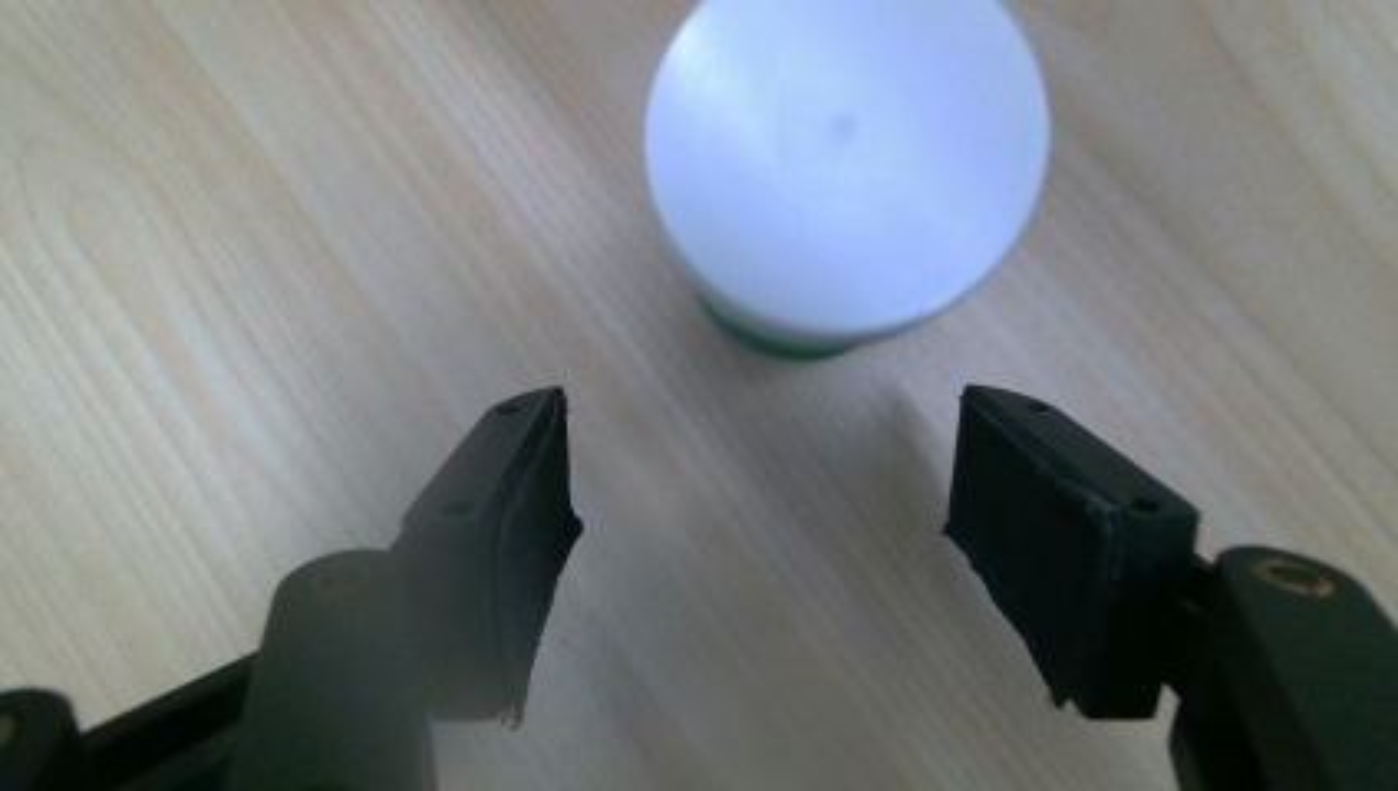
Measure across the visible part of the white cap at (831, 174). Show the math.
True size ~ 3.9 cm
Endpoints: (651, 174), (1043, 174)
Size in pixels = 1043 - 651 = 392 px
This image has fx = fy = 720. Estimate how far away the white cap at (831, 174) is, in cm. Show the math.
Distance from the camera = focal length * true size / size in pixels = 720 * 3.9 / 392 = 7.2 cm
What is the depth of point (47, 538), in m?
0.133
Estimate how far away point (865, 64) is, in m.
0.071
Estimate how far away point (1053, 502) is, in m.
0.075
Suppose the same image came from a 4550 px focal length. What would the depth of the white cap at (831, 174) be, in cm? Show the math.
Distance from the camera = focal length * true size / size in pixels = 4550 * 3.9 / 392 = 45.3 cm
